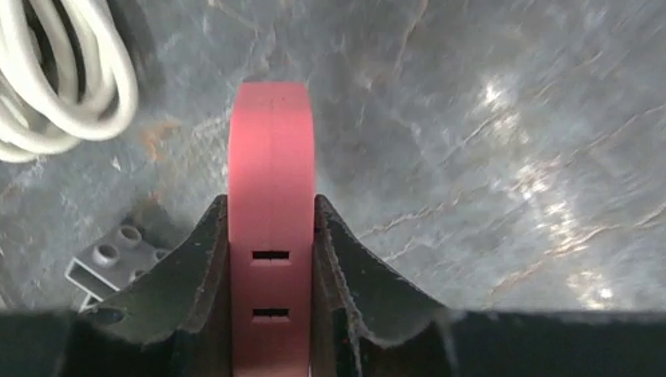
How far is the surface at [633, 11] located from the pink plug block seen at [273, 181]?
a) 12.6 cm
b) 6.0 cm
a
What depth would a depth sensor at the camera report for the pink plug block seen at [273, 181]?
a) 44.0 cm
b) 11.1 cm
c) 22.1 cm
b
How far is the surface at [339, 35] from me, looking through this camera?
a) 18.7 cm
b) 2.4 cm
c) 9.4 cm
d) 4.7 cm
a
In this picture, how far from the camera is the surface at [288, 304]?
a) 11.6 cm
b) 19.6 cm
a
Could you estimate how far the surface at [3, 300] is from the camera?
a) 24.4 cm
b) 34.3 cm
a
Let me know the depth of the surface at [496, 86].
a) 18.4 cm
b) 11.2 cm
c) 50.4 cm
d) 30.5 cm
a
What's farther from the viewpoint: the surface at [289, 258] or the surface at [502, 146]?
a) the surface at [289, 258]
b) the surface at [502, 146]
b
Could you estimate how far the surface at [633, 11] is from the camera?
a) 17.2 cm
b) 135.9 cm
c) 34.2 cm
d) 68.2 cm
a
